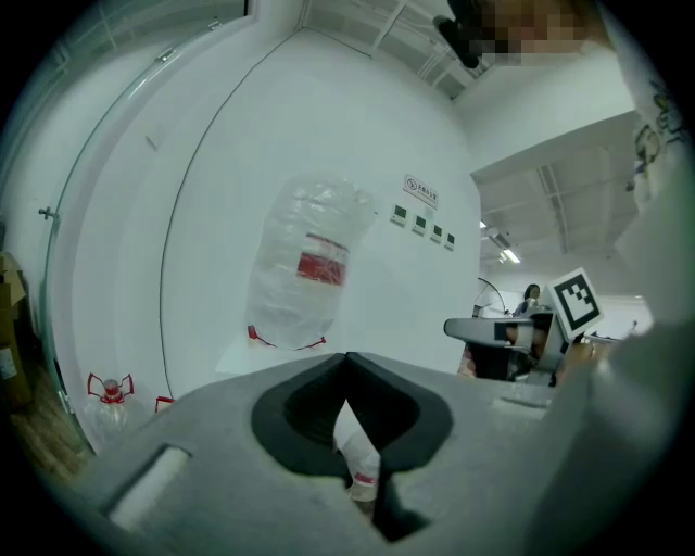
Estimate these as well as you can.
[request] If you measured straight from pixel column 361, row 315 to pixel column 353, row 349 with a ruler, what would you get?
[reply] About 14.9 centimetres.
[request] Please report the distance between the lens and pixel column 413, row 376.
[reply] About 7.2 centimetres.
[request] Quick one: pixel column 353, row 349 nearer the lens than pixel column 436, row 251? Write 1 for yes and 0 for no.
[reply] 1
[request] Who's farther from the camera here, pixel column 210, row 355 or pixel column 455, row 149?
[reply] Pixel column 455, row 149.
[request] What's the distance between pixel column 436, row 251 and pixel column 316, row 262?
[reply] About 75.4 centimetres.
[request] For this image, determine the depth of pixel column 361, row 315.
[reply] About 67.5 centimetres.
[request] how far away is pixel column 316, row 262 from the camera in this shot
[reply] About 35.9 centimetres.
